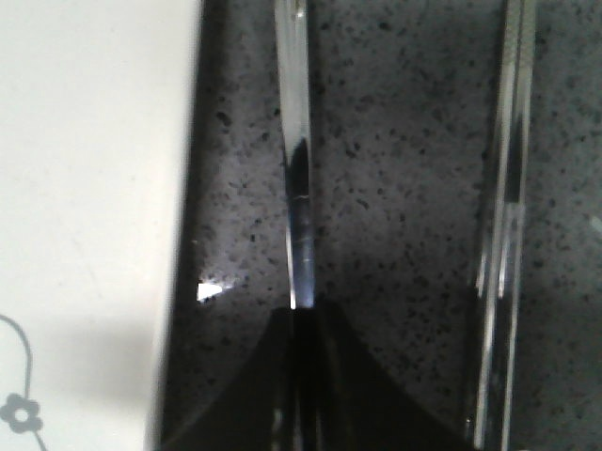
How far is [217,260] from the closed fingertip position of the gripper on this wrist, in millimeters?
33

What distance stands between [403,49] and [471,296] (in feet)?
0.227

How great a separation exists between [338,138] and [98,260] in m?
0.073

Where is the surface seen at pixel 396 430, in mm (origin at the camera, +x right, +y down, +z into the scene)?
(14, 30, 65)

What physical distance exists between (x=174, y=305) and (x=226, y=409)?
5.9 cm

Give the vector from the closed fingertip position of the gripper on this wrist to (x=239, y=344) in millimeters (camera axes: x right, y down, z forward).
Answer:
(-19, 4, 11)

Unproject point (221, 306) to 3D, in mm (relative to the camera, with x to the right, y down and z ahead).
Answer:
(-21, 25, 127)

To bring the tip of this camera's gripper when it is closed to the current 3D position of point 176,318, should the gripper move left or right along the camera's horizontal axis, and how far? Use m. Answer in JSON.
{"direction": "left", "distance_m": 0.036}

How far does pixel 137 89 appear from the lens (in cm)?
12.3

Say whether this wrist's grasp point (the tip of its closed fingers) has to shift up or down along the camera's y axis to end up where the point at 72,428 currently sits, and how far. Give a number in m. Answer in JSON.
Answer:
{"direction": "down", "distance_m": 0.027}

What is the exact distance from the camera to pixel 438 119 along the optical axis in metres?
0.125

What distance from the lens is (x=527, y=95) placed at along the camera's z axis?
124 mm

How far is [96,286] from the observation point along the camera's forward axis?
12.6 centimetres

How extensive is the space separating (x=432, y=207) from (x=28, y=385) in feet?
0.394

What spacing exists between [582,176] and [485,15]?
0.050 metres

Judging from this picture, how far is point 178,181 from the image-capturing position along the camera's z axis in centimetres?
12.2

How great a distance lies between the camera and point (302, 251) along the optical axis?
0.413 ft

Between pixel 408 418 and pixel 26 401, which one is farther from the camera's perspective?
pixel 26 401

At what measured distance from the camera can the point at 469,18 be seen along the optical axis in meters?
0.124

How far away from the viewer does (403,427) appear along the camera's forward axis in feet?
0.213

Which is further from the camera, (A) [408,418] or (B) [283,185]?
(B) [283,185]

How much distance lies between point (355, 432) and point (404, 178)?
0.250 feet

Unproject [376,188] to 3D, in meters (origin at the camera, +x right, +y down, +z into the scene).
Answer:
(0.021, -0.007, 0.126)

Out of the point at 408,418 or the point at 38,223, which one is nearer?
the point at 408,418

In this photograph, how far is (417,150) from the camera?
0.411 feet
